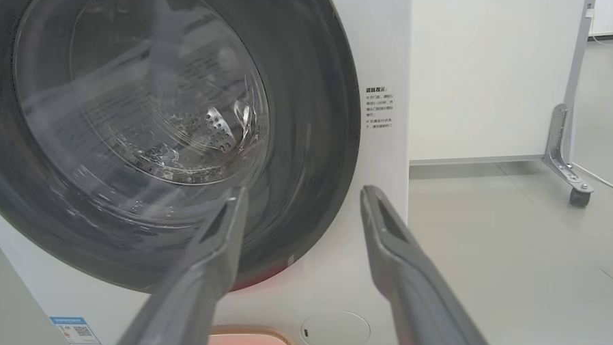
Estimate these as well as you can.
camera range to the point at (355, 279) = 0.49 m
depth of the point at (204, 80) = 0.40 m
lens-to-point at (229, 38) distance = 0.35 m
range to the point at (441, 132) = 0.99 m
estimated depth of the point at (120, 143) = 0.45 m
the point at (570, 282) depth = 0.66 m
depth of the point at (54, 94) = 0.41 m
